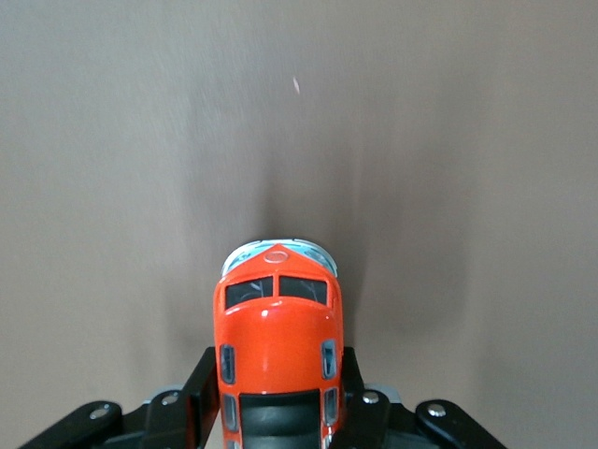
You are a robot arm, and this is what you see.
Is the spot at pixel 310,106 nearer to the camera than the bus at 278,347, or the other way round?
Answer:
bus at 278,347
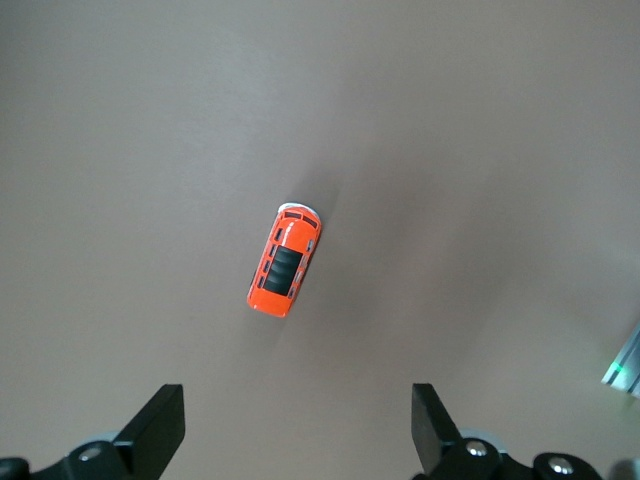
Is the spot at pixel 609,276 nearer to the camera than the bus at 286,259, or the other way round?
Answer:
bus at 286,259
